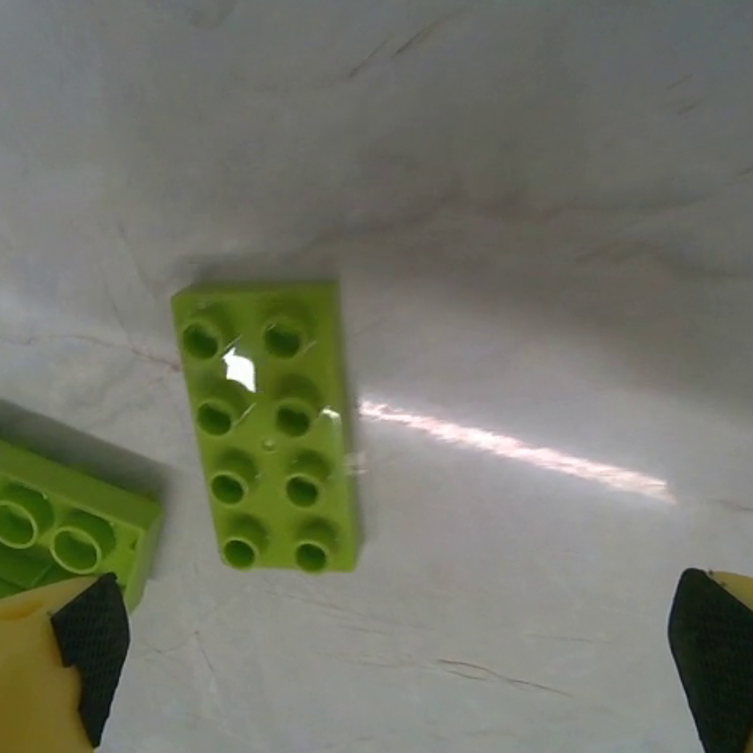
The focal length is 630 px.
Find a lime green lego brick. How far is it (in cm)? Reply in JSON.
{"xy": [259, 343], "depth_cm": 12.0}
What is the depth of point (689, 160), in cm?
10.7
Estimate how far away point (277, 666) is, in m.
0.165
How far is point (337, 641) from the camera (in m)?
0.159
